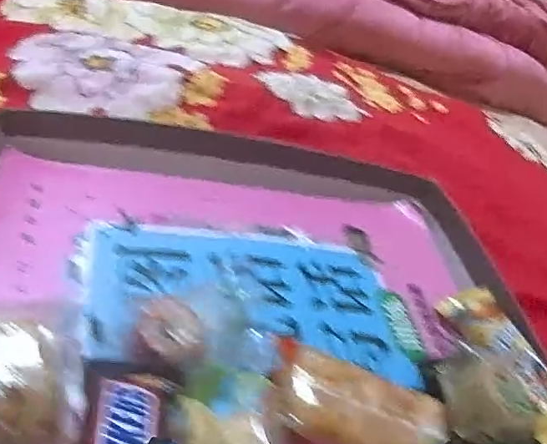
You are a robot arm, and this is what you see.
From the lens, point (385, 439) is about 18.6 cm away.
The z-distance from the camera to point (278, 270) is 27.8 cm.
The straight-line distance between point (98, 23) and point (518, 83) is 72.3 cm.
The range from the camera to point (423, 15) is 74.2 cm.
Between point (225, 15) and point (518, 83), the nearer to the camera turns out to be point (225, 15).
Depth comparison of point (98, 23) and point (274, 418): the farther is point (98, 23).
